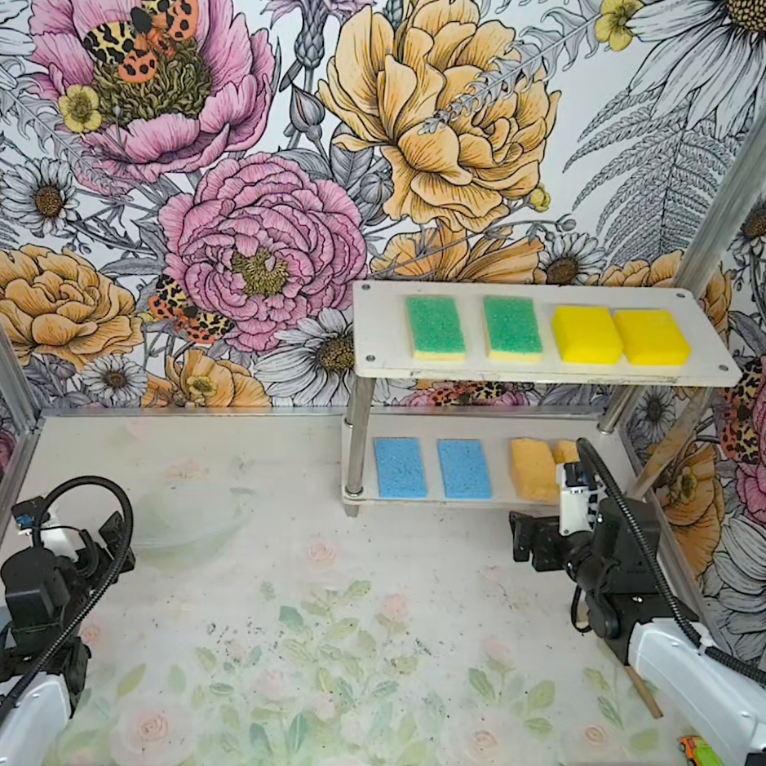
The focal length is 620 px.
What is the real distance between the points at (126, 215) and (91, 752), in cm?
79.6
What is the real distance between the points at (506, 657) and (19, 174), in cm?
102.4
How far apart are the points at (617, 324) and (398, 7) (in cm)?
49.5
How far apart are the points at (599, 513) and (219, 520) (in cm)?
61.8
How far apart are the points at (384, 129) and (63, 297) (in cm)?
60.2
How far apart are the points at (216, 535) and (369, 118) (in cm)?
68.6
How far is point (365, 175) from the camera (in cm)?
93.6
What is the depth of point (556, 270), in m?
1.059
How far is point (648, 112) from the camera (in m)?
0.873
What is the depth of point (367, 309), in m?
0.891
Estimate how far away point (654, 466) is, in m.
0.967
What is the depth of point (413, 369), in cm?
81.3
